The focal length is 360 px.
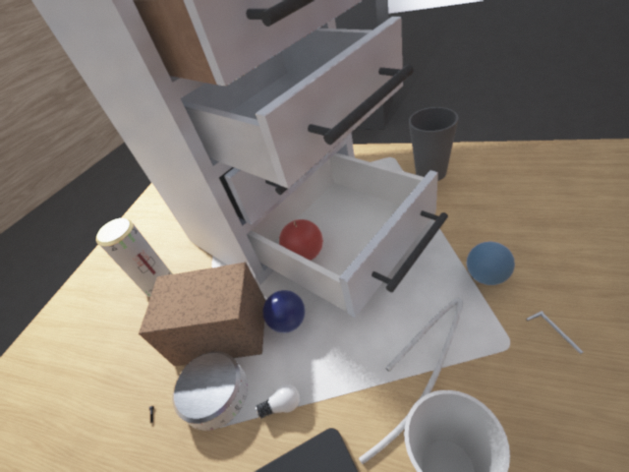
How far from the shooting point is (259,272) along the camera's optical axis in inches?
21.62

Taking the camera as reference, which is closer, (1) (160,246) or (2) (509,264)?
(2) (509,264)

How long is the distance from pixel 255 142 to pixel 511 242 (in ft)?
1.305

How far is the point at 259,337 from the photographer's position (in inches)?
18.82

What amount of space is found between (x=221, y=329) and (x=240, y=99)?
1.031ft

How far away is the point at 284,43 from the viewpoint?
34.1cm

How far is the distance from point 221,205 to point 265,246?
94 millimetres

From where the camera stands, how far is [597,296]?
441mm

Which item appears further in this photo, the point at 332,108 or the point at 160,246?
the point at 160,246

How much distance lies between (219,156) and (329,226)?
0.235m

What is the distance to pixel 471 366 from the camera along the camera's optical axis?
0.415m

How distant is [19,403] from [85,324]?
12.8 centimetres

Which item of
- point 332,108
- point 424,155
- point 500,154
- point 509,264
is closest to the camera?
point 332,108

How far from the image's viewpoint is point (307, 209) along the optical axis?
631 millimetres

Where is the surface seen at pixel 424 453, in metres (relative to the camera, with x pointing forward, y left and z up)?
(0.362, -0.110, -0.219)

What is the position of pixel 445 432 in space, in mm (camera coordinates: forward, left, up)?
(354, -129, -192)

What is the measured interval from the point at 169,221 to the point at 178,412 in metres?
0.408

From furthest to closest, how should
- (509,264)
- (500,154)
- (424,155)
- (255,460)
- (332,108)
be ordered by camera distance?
1. (500,154)
2. (424,155)
3. (509,264)
4. (255,460)
5. (332,108)

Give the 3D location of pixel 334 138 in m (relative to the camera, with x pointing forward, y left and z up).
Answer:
(0.327, -0.018, 0.089)

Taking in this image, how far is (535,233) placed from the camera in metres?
0.524

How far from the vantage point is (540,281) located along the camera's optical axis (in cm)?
47.0

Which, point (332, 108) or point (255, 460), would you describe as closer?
point (332, 108)

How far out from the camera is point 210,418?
1.314 ft
